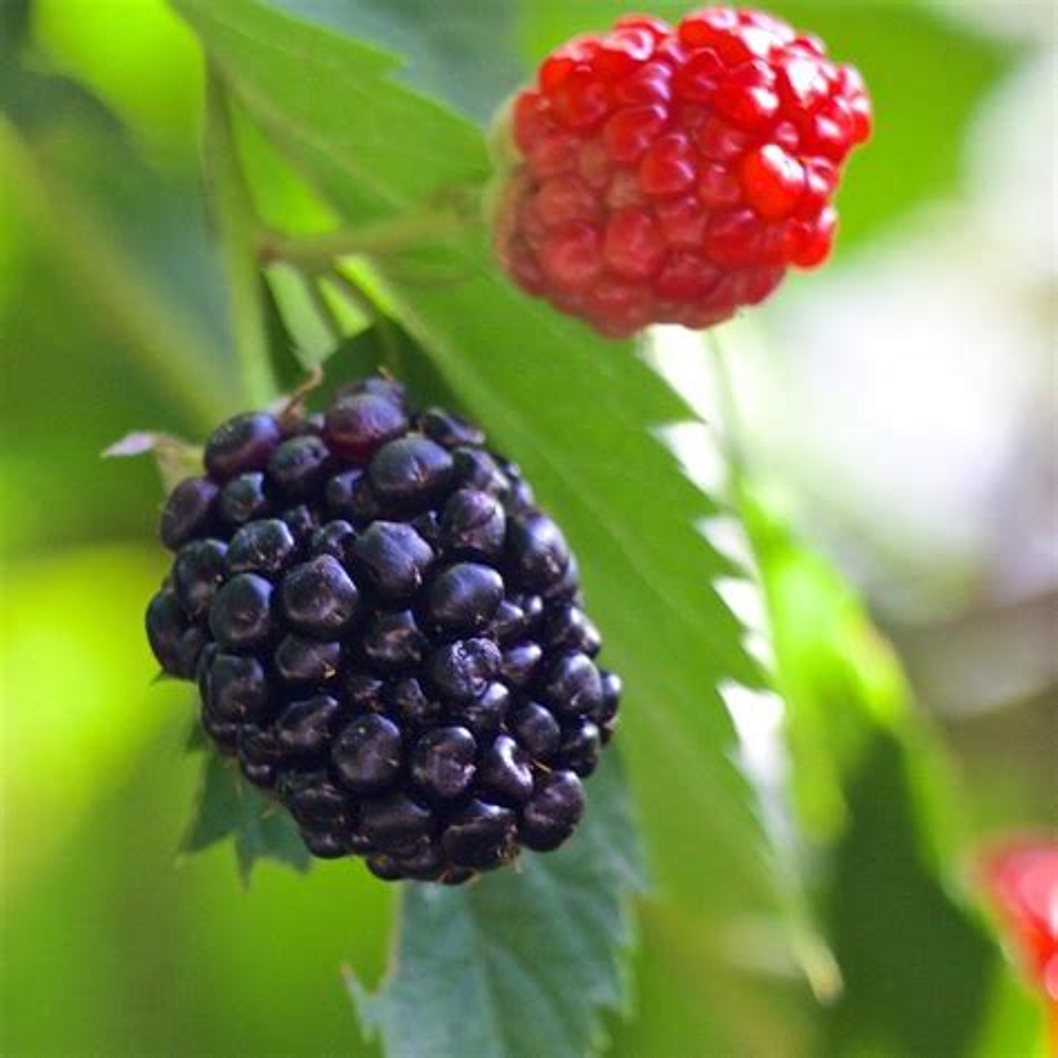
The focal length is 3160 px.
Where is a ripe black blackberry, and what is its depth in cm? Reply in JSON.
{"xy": [385, 637], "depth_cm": 13.2}
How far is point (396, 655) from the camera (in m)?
0.131
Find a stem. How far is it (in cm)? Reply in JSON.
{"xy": [237, 246], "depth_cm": 15.3}
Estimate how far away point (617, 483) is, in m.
0.151
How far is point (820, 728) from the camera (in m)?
0.187
